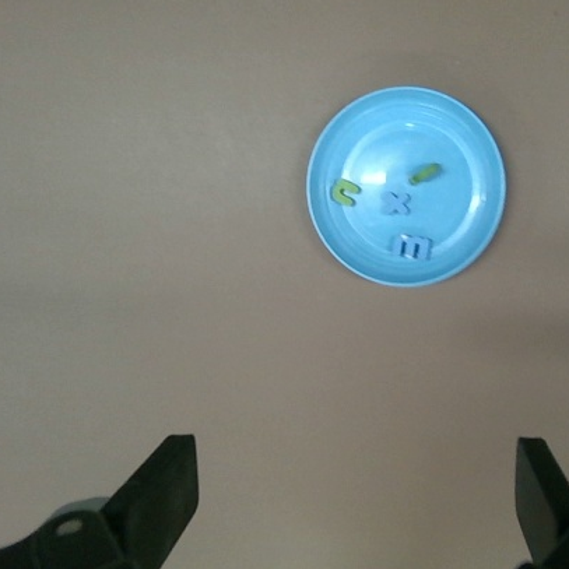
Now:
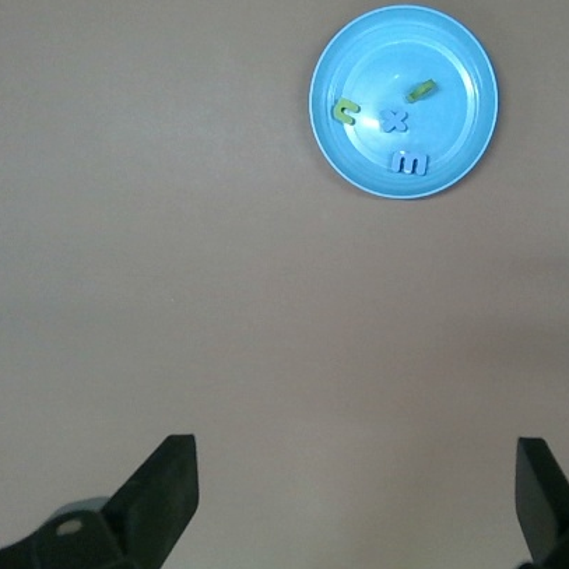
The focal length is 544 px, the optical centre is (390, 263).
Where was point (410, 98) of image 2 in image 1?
[412, 180]
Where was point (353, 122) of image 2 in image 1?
[352, 203]
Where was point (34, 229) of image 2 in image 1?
[25, 305]
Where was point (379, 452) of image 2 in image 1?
[376, 544]
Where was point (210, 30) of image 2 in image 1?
[207, 106]
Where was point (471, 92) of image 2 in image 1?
[477, 176]
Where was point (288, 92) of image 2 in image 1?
[286, 172]
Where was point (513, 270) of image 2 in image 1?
[520, 360]
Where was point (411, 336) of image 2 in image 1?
[411, 425]
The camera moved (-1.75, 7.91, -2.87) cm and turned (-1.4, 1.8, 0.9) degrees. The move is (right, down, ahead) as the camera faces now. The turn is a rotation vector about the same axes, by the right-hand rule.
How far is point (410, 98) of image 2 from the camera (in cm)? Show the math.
Match in image 1: (412, 180)
Lens distortion: small
Without the rotation = (412, 180) rotated by (1.4, -1.8, -0.9) degrees = (394, 166)
Shift in y = 166 - 98 = 68 px
Pixels from centre = 166 - 263 = -97 px
Depth = (focal length * move down - pixels from centre * move ahead) / shift = (544 * 7.91 - (-97) * (-2.87)) / 68 = (4303.04 - 278.39) / 68 = 4024.65 / 68 = 59.2 cm
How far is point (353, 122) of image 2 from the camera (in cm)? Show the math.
Match in image 1: (352, 203)
Lens distortion: small
Without the rotation = (352, 203) rotated by (1.4, -1.8, -0.9) degrees = (334, 190)
Shift in y = 190 - 122 = 68 px
Pixels from centre = 190 - 263 = -73 px
Depth = (focal length * move down - pixels from centre * move ahead) / shift = (544 * 7.91 - (-73) * (-2.87)) / 68 = (4303.04 - 209.51) / 68 = 4093.53 / 68 = 60.2 cm
